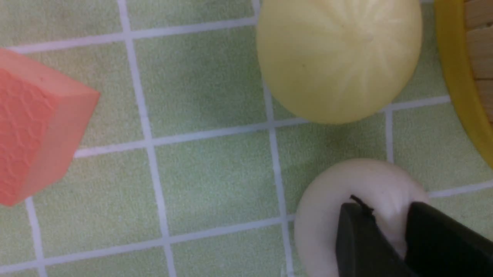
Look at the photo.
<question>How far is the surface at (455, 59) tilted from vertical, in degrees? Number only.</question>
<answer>4</answer>
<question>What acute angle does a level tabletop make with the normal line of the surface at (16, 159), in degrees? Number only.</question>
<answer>81</answer>
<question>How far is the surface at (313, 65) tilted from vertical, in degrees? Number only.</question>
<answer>60</answer>
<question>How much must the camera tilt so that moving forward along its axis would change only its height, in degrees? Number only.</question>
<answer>10</answer>
